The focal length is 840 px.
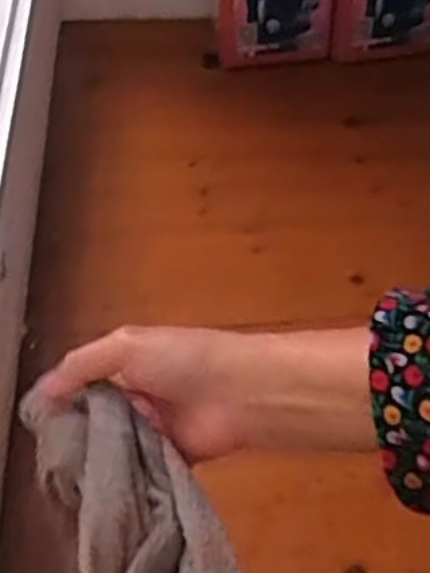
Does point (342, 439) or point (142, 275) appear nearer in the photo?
point (342, 439)

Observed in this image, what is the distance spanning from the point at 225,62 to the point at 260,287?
362mm

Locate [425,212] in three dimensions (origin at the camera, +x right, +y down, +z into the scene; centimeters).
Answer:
(21.5, -7.7, 85.1)

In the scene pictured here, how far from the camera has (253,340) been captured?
1.386 feet

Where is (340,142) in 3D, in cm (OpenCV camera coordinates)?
(13.8, -15.9, 91.1)

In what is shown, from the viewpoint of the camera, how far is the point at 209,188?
0.869 metres

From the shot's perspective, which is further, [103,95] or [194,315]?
[103,95]

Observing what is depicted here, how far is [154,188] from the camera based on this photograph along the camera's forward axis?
0.878 m

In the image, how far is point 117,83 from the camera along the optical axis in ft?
3.292

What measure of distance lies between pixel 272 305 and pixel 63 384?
38.0cm

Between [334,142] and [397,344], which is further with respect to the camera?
[334,142]

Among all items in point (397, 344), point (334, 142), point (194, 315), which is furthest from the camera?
point (334, 142)

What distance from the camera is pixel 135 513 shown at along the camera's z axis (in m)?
0.404

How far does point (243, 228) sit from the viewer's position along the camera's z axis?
830mm

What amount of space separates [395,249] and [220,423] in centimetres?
43.8

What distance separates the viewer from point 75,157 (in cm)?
90.4

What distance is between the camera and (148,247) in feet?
2.680

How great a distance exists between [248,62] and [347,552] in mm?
618

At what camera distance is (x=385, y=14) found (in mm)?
1006

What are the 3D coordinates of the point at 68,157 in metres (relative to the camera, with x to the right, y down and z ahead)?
(-0.155, -0.139, 0.899)

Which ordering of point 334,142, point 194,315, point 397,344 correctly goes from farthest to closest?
point 334,142, point 194,315, point 397,344

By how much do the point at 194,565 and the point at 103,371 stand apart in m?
0.108

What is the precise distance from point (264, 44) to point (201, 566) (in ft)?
2.468
